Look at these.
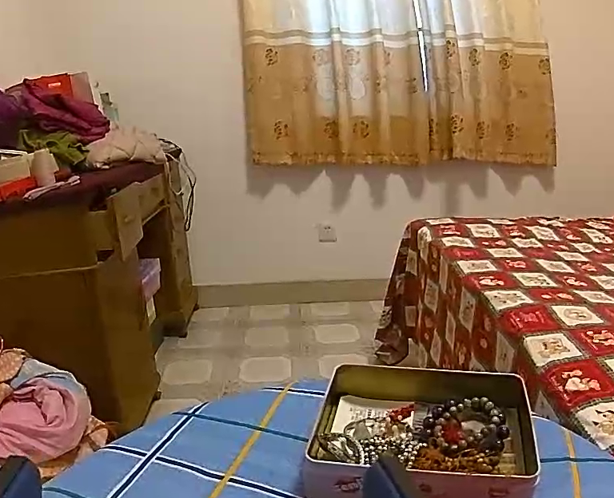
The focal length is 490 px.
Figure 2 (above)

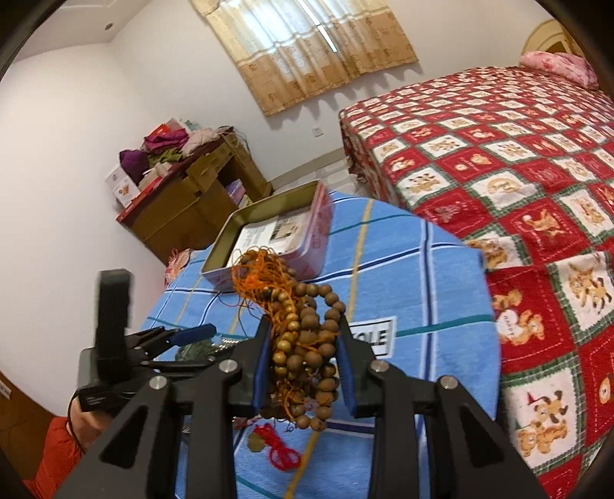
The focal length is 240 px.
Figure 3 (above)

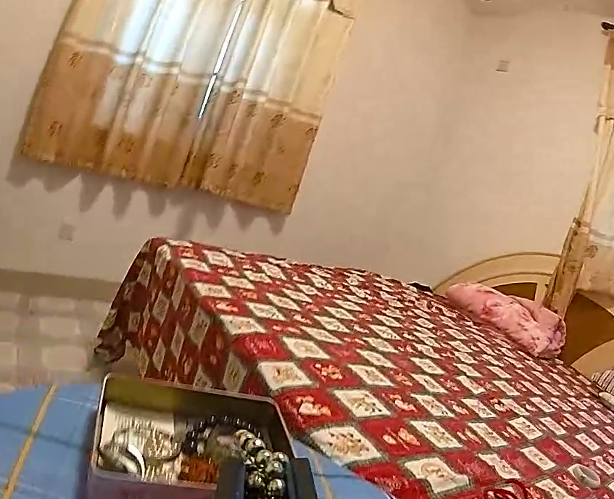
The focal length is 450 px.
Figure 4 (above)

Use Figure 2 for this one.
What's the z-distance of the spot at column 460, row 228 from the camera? It's roughly 1.32 m from the lens.
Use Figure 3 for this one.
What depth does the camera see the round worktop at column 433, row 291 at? The depth is 0.17 m.
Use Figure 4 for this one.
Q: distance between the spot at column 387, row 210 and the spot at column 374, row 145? About 0.45 m.
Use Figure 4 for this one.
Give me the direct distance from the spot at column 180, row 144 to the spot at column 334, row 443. It's about 1.86 m.
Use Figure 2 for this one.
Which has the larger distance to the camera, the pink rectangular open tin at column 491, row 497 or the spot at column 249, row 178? Farther: the spot at column 249, row 178
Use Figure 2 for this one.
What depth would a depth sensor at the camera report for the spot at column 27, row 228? Estimated at 1.09 m.
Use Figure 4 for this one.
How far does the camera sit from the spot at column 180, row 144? 2.11 m.
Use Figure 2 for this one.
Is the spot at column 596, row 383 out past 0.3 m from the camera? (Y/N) Y.
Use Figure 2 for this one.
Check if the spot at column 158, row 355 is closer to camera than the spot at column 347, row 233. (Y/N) Y.
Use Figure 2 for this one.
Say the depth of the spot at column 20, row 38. 1.71 m, roughly.
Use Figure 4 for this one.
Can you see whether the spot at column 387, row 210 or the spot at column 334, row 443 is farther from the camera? I'd go with the spot at column 387, row 210.
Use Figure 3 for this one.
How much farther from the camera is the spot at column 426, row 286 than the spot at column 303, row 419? Around 0.09 m deeper.
